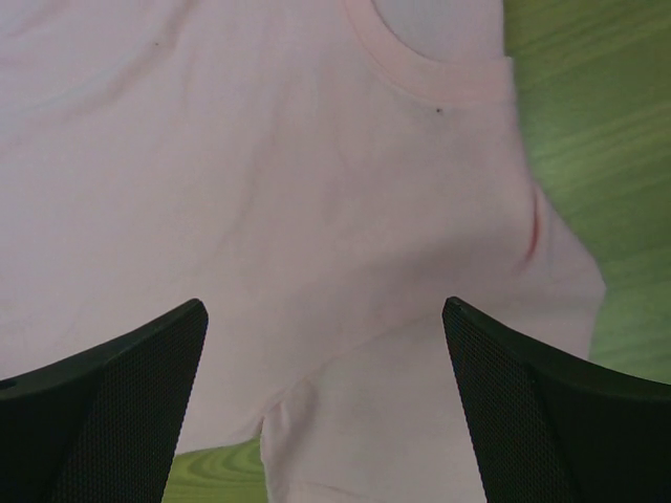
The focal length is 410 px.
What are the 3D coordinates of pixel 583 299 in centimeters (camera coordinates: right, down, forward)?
(12.4, 2.3, 20.7)

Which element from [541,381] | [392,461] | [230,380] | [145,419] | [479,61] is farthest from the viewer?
[230,380]

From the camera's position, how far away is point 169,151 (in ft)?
0.893

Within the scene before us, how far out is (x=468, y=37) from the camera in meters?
0.213

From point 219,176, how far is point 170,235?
5.4cm

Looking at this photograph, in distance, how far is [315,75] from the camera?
0.239 meters

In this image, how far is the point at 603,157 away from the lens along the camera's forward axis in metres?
0.200

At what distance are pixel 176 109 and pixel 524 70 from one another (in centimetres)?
21.0

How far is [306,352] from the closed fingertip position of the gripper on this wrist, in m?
0.114

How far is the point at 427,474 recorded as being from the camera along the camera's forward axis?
239 mm

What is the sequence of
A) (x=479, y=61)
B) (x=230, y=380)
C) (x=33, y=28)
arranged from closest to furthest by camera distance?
1. (x=479, y=61)
2. (x=230, y=380)
3. (x=33, y=28)

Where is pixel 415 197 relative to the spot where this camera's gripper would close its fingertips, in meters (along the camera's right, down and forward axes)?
(0.049, -0.051, 0.079)

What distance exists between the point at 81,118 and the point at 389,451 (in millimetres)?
307

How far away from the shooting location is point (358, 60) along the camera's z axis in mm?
231

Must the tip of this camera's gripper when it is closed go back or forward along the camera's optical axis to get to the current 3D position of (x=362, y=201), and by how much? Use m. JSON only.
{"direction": "forward", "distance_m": 0.088}

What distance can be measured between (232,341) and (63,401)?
200mm

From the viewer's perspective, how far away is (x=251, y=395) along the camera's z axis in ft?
0.883

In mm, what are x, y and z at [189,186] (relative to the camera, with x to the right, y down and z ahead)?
(-98, -45, 270)

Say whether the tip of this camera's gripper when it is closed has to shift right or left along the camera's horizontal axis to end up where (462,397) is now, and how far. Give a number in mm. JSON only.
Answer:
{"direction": "right", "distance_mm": 45}

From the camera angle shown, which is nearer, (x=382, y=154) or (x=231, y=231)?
(x=382, y=154)

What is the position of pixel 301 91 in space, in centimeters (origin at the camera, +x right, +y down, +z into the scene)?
(-2.2, -9.6, 24.2)

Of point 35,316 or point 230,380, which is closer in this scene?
point 230,380

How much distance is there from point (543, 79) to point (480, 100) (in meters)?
0.031

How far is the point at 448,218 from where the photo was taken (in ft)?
0.733

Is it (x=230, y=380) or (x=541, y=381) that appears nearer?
(x=541, y=381)

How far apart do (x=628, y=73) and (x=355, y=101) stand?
0.134 metres

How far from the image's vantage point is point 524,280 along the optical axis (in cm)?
21.4
